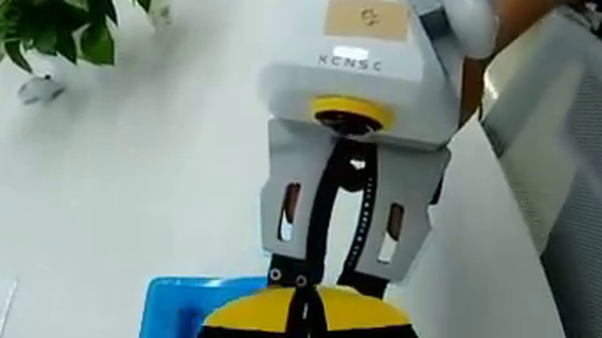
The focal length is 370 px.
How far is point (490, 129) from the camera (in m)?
0.414
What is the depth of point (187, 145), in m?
0.463
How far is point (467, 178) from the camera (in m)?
0.363
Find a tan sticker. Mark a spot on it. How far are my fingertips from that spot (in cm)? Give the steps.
Where the fingertips would meet: at (312, 295), depth ≈ 11.6 cm
Tan sticker: at (352, 18), depth ≈ 10.8 cm
Ahead = object depth − fingertip depth = 10.8 − 11.6 = -0.8 cm
Right of the fingertips ≈ 1.2 cm
Down from the fingertips ≈ -9.0 cm
Total distance = √(ahead² + right² + down²) = √((-0.8)² + 1.2² + (-9.0)²) = 9.1 cm
